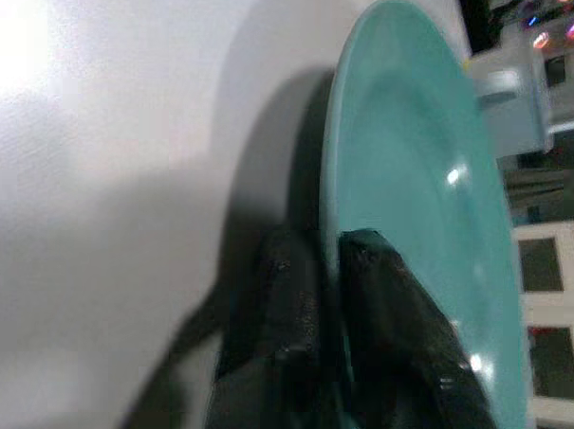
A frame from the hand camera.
Question: I want to know how far the spot at (225, 147) is from the camera. No need to be exact.
Answer: 0.10 metres.

Question: i need the depth for the spot at (160, 364)
No need to be exact.
Answer: 0.08 metres.

Question: Determine whether the spot at (54, 119) is positioned at a distance of less than 0.09 metres from the camera. Yes or no?
Answer: Yes.

Question: How far from the spot at (249, 187) is the spot at (330, 246)? No need to be exact.
Answer: 0.03 metres.

Question: In this picture, how far from the camera is the spot at (330, 246)? No need to be exact.
Answer: 0.08 metres.

Question: I'd like the distance from the camera to the spot at (249, 187). No need to be exact.
Answer: 0.10 metres.

Question: Along the viewing direction, how far away is the spot at (368, 271)? No need to be exact.
Answer: 0.07 metres.

